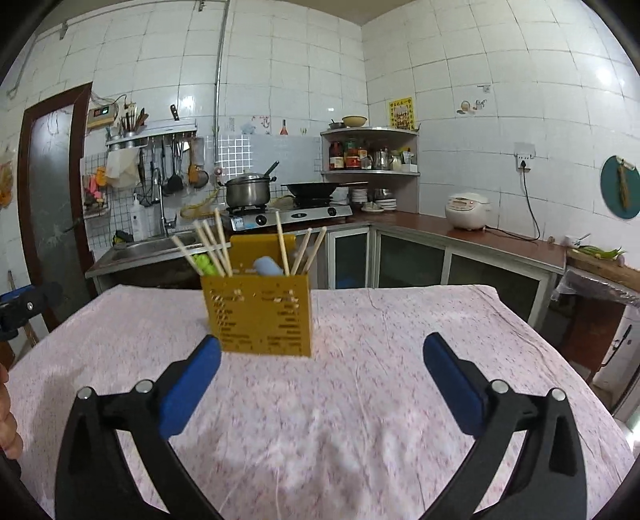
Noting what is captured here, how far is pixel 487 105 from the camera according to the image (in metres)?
1.06

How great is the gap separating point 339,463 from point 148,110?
1.77m

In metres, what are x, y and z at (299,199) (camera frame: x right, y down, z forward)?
(-0.129, -0.376, 1.430)

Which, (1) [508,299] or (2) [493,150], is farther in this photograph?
(2) [493,150]

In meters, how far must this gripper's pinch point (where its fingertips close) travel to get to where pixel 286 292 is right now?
0.19

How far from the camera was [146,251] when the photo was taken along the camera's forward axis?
94.0 centimetres

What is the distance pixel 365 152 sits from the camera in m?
1.69

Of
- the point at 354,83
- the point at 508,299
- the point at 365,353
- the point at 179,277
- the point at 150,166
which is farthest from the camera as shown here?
the point at 354,83

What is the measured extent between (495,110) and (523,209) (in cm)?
64.9

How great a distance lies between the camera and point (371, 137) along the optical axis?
170.5 cm

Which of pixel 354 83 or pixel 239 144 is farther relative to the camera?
pixel 354 83

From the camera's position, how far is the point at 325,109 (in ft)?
5.54

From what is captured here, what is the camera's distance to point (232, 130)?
53.57 inches

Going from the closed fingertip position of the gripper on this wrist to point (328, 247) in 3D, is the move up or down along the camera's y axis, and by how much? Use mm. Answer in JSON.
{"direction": "up", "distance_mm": 116}

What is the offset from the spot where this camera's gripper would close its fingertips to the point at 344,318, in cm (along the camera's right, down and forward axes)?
(4.2, 6.3, 30.5)

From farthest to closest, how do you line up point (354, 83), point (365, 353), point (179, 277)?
point (354, 83), point (179, 277), point (365, 353)

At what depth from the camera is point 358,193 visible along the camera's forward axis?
187.6 cm

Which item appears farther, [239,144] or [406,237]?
[239,144]

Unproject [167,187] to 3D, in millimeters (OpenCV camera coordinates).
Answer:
(-851, -420, 1130)

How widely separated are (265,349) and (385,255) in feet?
3.95

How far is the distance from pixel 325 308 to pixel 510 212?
54.83 inches

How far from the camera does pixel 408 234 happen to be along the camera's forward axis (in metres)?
1.23

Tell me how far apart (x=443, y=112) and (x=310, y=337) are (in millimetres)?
1770

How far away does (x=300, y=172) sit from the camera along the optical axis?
1.73 metres

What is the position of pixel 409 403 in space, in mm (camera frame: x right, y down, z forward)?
(106, 168, 245)

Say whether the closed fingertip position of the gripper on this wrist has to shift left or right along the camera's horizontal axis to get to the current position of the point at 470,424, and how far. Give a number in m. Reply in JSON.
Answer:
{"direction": "right", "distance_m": 0.048}

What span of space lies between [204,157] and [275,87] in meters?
0.74
